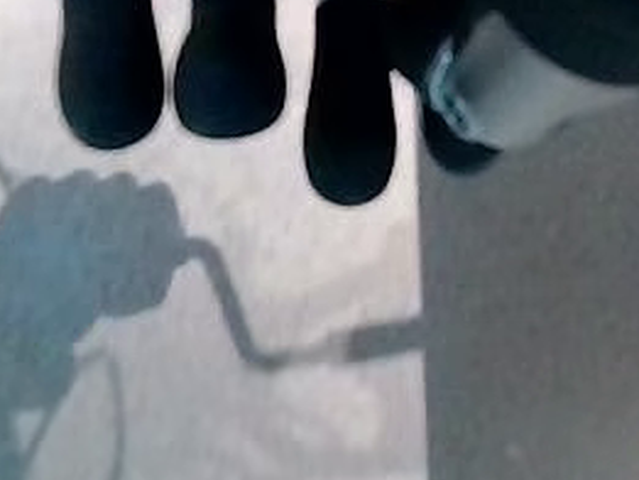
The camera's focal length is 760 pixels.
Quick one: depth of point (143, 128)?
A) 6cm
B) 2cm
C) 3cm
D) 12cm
D
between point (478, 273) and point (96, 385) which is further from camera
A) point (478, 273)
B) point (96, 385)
A
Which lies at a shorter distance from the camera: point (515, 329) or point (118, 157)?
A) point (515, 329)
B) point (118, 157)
B
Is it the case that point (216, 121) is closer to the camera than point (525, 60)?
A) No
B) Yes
A
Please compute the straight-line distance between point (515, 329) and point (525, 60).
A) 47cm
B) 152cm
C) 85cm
A
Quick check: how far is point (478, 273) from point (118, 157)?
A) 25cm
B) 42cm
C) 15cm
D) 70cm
A
